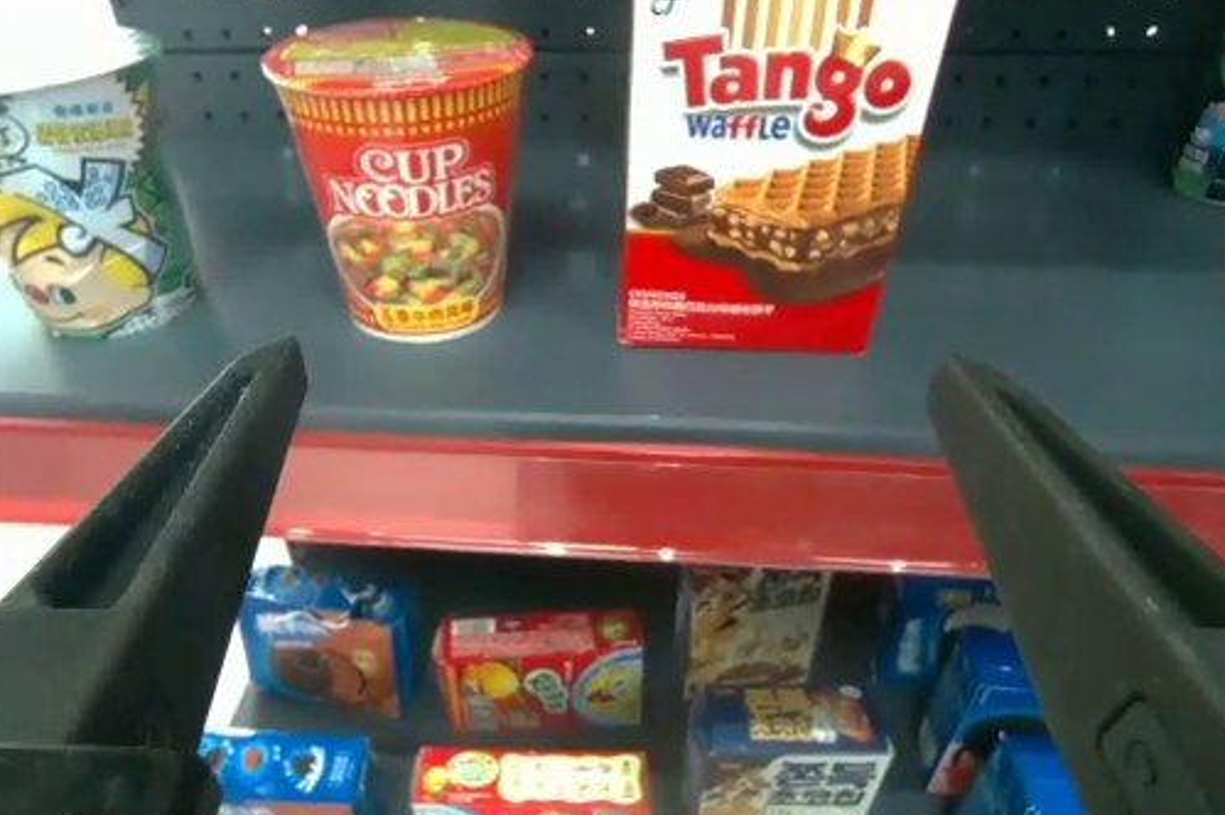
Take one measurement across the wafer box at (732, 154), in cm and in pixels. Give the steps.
Real size ~ 9.5 cm
Endpoints: (629, 150), (913, 162)
Size in the image = sqrt((913 - 629)**2 + (162 - 150)**2) = 284 px
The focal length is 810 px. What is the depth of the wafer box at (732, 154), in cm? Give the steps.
Distance = focal length * real size / size in the image = 810 * 9.5 / 284 = 27.1 cm
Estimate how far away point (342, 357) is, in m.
0.311
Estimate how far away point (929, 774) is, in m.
0.577
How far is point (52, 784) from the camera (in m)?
0.061
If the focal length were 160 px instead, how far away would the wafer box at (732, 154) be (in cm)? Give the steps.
Distance = focal length * real size / size in the image = 160 * 9.5 / 284 = 5.4 cm
